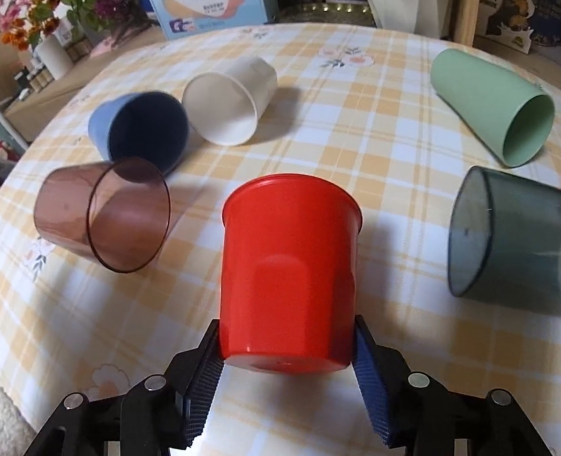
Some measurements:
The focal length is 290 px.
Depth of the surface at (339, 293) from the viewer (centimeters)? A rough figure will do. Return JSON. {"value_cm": 10}
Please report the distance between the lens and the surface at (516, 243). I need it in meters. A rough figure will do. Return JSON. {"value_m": 0.09}
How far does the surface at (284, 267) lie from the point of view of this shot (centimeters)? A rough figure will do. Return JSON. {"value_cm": 10}
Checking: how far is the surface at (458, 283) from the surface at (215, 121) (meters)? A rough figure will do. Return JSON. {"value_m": 0.20}
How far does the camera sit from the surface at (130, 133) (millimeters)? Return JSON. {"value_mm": 193}
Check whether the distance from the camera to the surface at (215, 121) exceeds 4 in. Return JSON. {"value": true}
